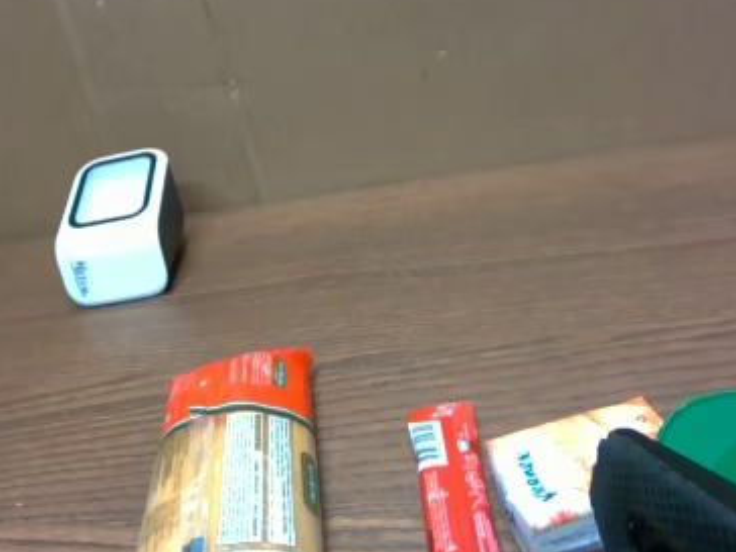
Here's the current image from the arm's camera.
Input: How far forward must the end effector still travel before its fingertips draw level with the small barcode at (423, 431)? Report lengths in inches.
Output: 7.2
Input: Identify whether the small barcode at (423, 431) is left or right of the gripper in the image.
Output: right
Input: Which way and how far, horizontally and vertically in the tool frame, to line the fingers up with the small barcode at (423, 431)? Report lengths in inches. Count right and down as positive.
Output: [2.7, 6.4]
